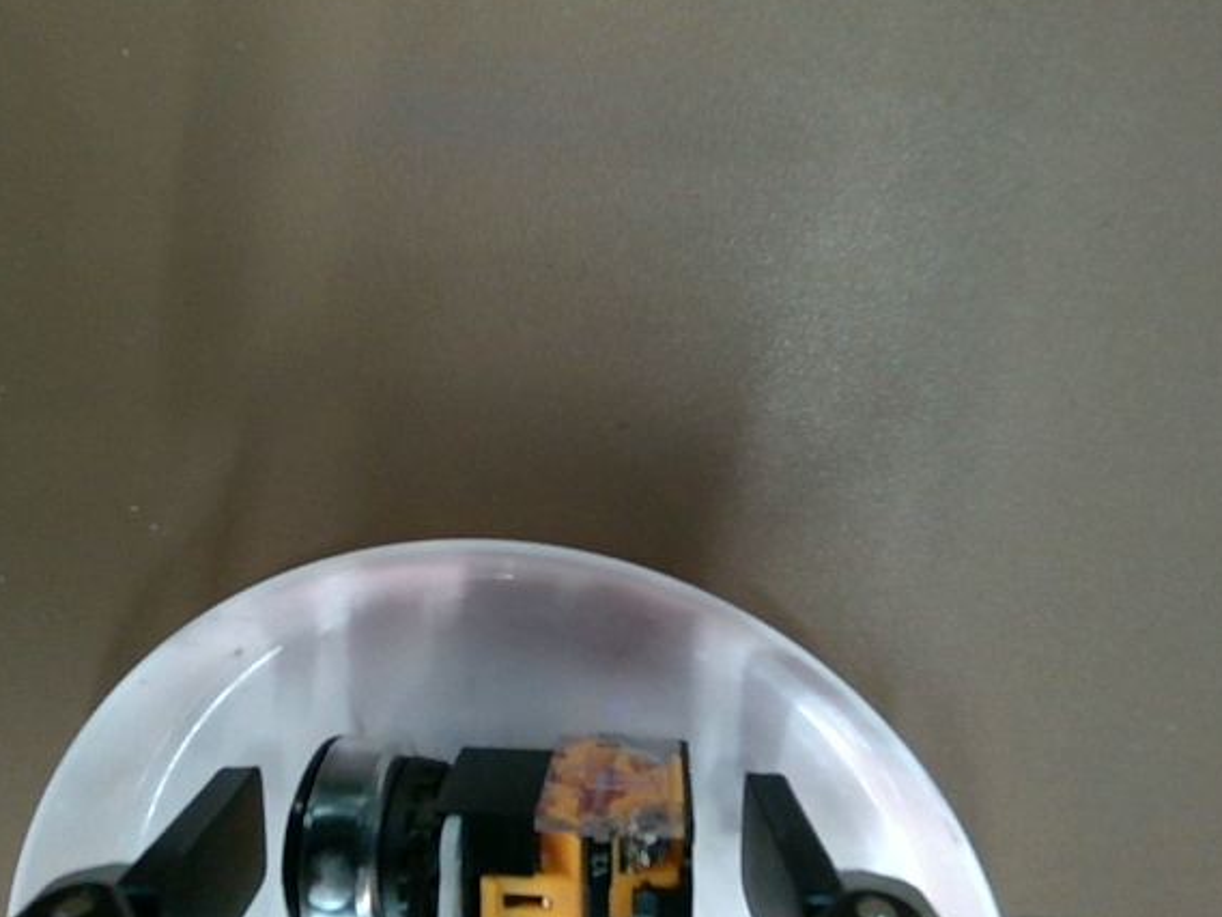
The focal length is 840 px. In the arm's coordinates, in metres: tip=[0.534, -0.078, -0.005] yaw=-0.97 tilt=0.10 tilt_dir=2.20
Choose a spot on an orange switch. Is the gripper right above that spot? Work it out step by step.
Orange switch: at (584, 864)
Where the gripper would land: (511, 795)
Offset right in the picture ~ 0.017 m
Offset up in the picture ~ 0.007 m (measured in the arm's xy plane; from this camera angle, the point appears below the landing spot)
Picture right, in the arm's axes = (cos(yaw), sin(yaw)) = (cos(-0.97), sin(-0.97)) = (0.565, -0.825)
Picture up, in the arm's axes = (-sin(yaw), cos(yaw)) = (0.825, 0.565)
Move = offset right * picture right + offset up * picture up = 0.017 * (0.565, -0.825) + 0.007 * (0.825, 0.565) = (0.015, -0.010) m
Goal = tip + move = (0.534, -0.078) + (0.015, -0.010) = (0.549, -0.088) m
Length of the move = sqrt(0.015**2 + (-0.010)**2) = 0.018 m
Lined up (within 0.02 m)? 0.018 < 0.02, so yes
